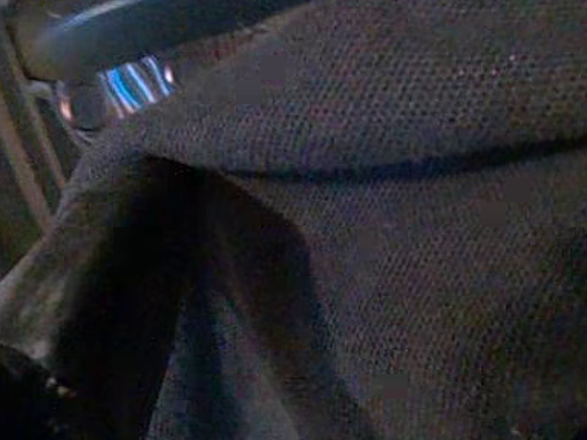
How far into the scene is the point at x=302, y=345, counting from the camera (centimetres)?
9.1
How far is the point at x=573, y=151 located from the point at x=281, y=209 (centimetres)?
3.7
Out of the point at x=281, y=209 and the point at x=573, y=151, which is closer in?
point at x=573, y=151
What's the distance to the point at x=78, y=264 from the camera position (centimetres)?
6.4
